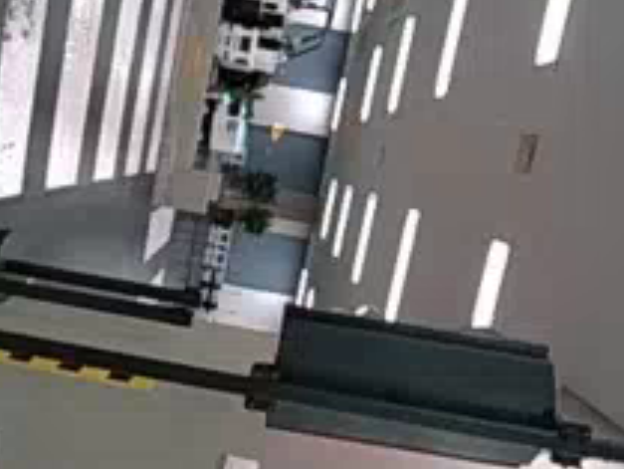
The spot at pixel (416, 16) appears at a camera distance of 807 centimetres.
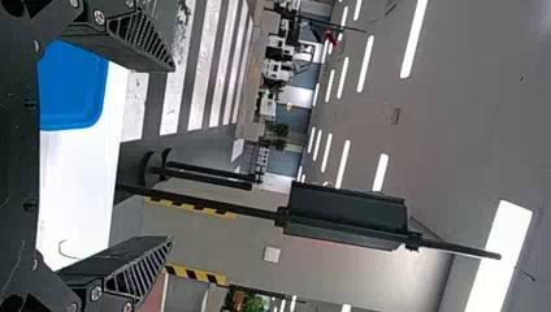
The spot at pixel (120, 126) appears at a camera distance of 48 centimetres.
